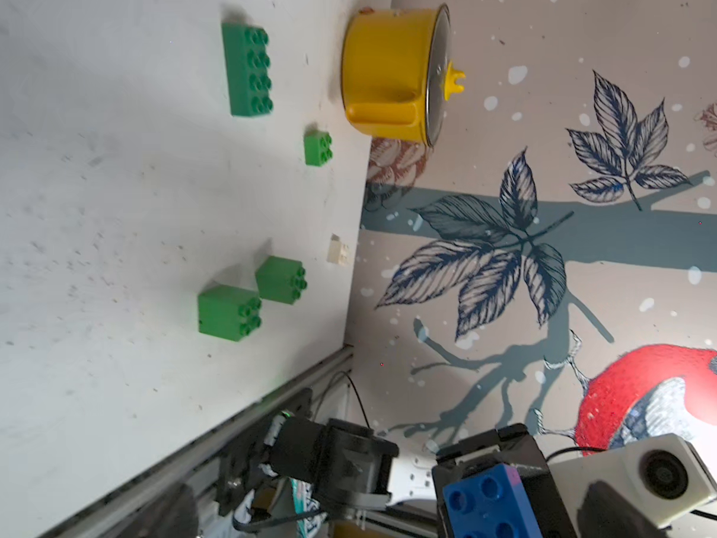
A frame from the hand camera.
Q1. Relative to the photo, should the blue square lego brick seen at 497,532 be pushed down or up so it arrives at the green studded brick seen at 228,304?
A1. up

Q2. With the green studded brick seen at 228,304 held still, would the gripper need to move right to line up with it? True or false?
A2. false

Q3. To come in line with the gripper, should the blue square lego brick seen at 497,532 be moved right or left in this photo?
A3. left

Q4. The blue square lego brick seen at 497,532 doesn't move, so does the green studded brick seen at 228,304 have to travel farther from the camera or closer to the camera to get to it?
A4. closer

